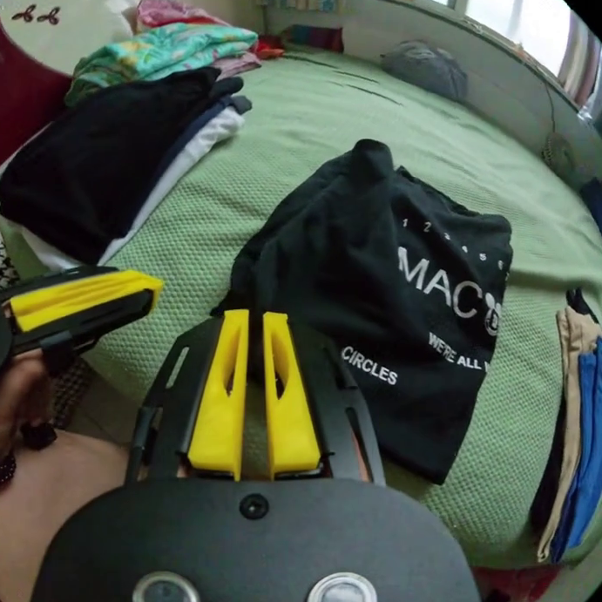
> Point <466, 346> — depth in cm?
22.8 cm
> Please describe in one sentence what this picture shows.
A black gripper with yellow fingertips is held in front of a dark printed garment lying on a bed with a green cover, with other piles of folded fabric nearby.
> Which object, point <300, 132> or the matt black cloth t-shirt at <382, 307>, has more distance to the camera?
Point <300, 132>
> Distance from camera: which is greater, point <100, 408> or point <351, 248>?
Point <100, 408>
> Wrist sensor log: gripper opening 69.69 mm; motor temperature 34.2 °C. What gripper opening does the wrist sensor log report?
69.69 mm
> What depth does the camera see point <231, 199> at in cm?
28.8 cm
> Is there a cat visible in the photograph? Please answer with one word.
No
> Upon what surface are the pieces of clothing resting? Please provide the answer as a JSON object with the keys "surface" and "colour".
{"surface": "bed", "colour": "green"}
